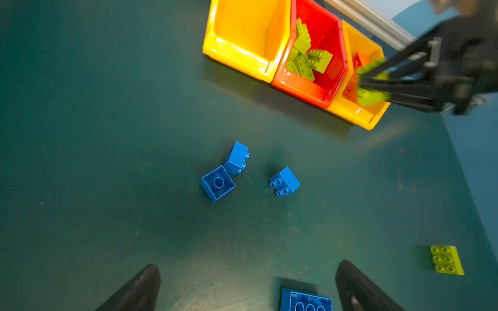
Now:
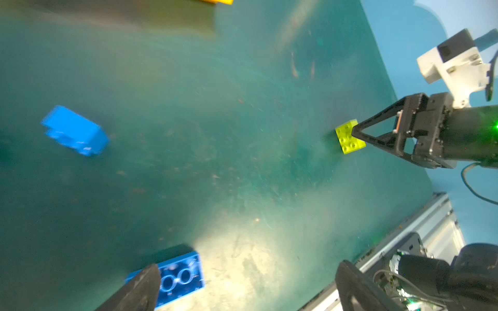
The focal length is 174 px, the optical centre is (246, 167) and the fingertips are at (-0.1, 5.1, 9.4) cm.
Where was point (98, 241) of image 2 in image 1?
[269, 253]
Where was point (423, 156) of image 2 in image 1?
out of view
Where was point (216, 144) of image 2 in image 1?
[342, 218]
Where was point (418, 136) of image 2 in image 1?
out of view
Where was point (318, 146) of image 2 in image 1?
[411, 254]
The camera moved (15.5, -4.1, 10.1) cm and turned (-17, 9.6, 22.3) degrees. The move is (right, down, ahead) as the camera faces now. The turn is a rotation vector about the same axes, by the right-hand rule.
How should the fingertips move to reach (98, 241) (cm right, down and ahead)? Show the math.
Same point in image 1: (269, 253)
Lens distortion: small
With the camera's turn undone = (269, 253) rotated by (17, -9.6, -22.3) degrees = (258, 188)
Disparity in x = 258 - 98 = 160 px
Pixels from centre = 258 - 246 = 12 px
Depth = (focal length · move right - pixels from centre · move ahead) / disparity = (174 · 15.5 - 12 · 10.1) / 160 = (2697 - 121.2) / 160 = 2575.8 / 160 = 16.1 cm
Right of the camera ≈ -13.7 cm
Down from the camera ≈ 6.3 cm
Offset = (right, down, depth) - fingertips = (-13.7, 6.3, 16.1) - (-0.1, 5.1, 9.4) = (-13.6, 1.2, 6.7) cm
Between the fingers? no
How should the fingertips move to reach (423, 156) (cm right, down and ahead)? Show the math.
Same point in image 1: out of view, so can't triangulate
Estimated depth ≈ 19.4 cm
Right of the camera = (x - centre x) · depth / focal length = (423 - 246) · 19.4 / 174 = 19.7 cm
Down from the camera = (y - centre y) · depth / focal length = (156 - 167) · 19.4 / 174 = -1.2 cm
Offset = (right, down, depth) - fingertips = (19.7, -1.2, 19.4) - (-0.1, 5.1, 9.4) = (19.8, -6.3, 10.0) cm
Between the fingers? no
